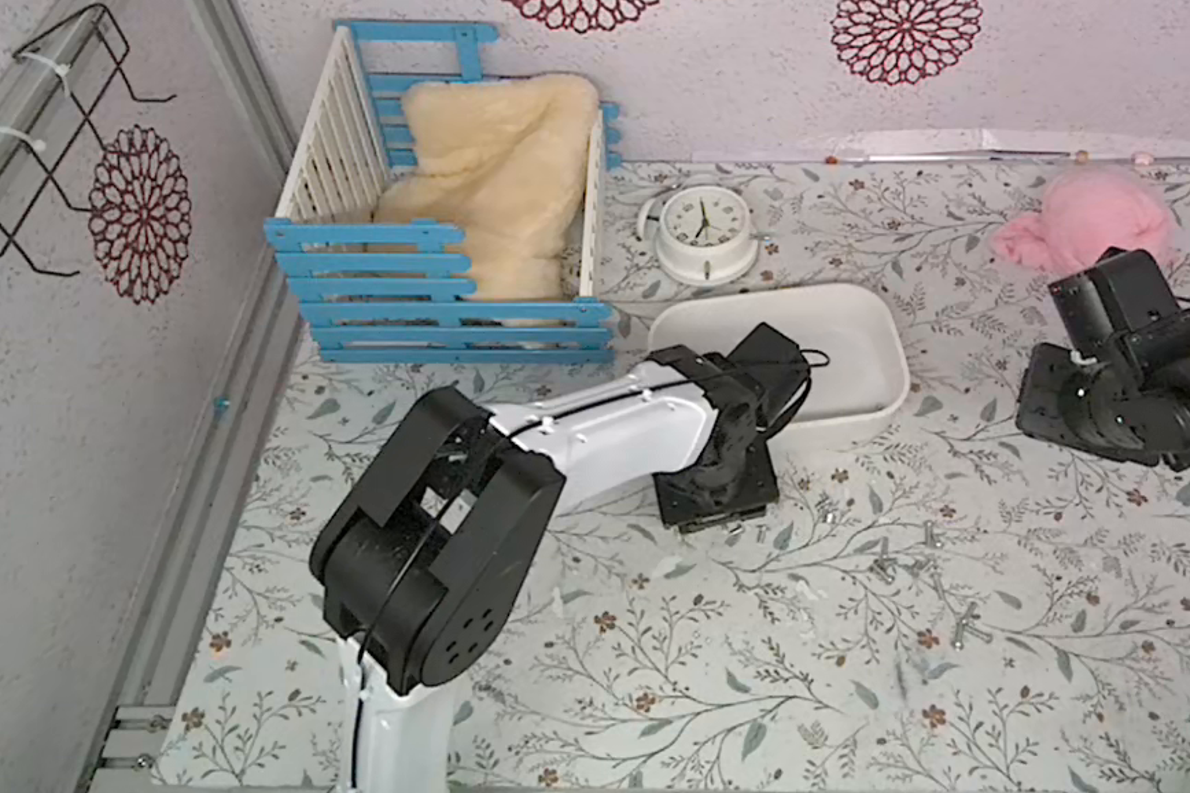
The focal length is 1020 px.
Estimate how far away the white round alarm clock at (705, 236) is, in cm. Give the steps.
Real size ≈ 11.2 cm
Edges: (657, 252), (753, 219)
Size in the image = √((753 - 657)² + (252 - 219)²) = 102 px
Depth = focal length · real size / size in the image = 1020 · 11.2 / 102 = 112.0 cm
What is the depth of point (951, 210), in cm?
120.2
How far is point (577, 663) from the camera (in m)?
0.866
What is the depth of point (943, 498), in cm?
96.6
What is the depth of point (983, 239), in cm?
117.0
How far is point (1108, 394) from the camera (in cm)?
63.7
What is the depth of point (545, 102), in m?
1.129
